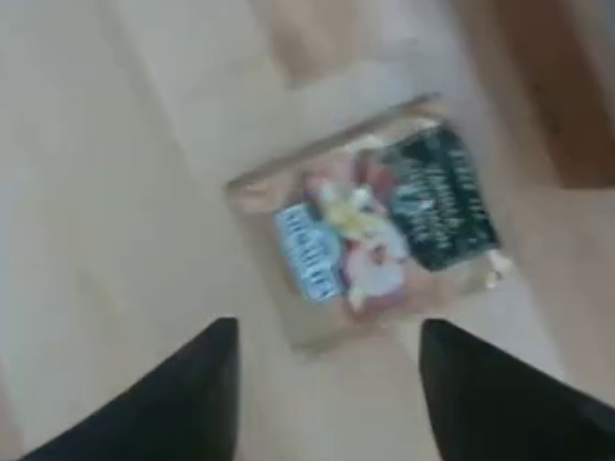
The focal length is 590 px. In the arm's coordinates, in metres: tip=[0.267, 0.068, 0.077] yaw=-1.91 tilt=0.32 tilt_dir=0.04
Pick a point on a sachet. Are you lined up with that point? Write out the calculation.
Sachet: at (382, 225)
Where the gripper would land: (338, 279)
Offset right in the picture ≈ 0.014 m
Offset up in the picture ≈ 0.019 m
Picture right, in the arm's axes = (cos(yaw), sin(yaw)) = (cos(-1.91), sin(-1.91)) = (-0.333, -0.943)
Picture up, in the arm's axes = (-sin(yaw), cos(yaw)) = (0.943, -0.333)
Move = offset right × picture right + offset up × picture up = 0.014 × (-0.333, -0.943) + 0.019 × (0.943, -0.333) = (0.013, -0.020) m
Goal = tip + move = (0.267, 0.068) + (0.013, -0.020) = (0.280, 0.048) m
Length of the move = √(0.013² + (-0.020)²) = 0.024 m
Lined up (within 0.02 m)? 0.024 ≥ 0.02, so no
